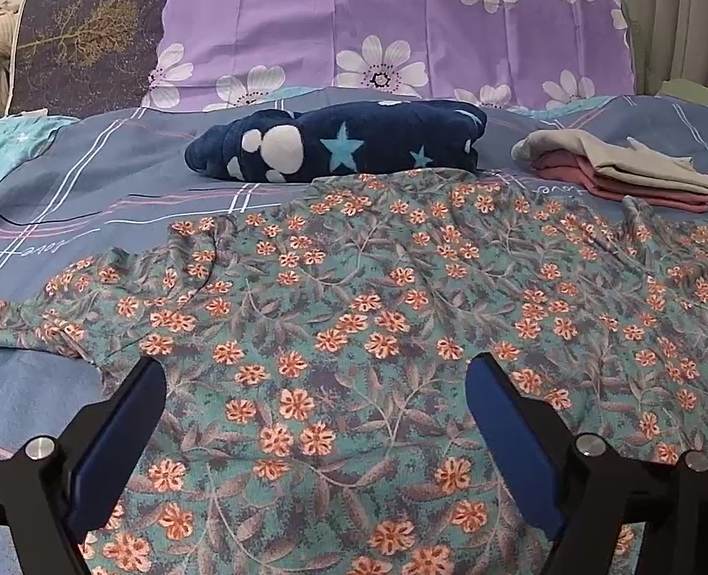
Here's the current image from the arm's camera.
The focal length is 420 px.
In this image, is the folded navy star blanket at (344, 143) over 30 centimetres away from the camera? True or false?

True

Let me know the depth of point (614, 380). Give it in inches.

9.3 inches

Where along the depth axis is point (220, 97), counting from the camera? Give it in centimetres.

91.4 centimetres

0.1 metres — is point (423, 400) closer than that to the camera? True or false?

False

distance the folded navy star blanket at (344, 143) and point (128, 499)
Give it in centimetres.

41.8 centimetres

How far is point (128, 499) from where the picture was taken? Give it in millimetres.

169 millimetres

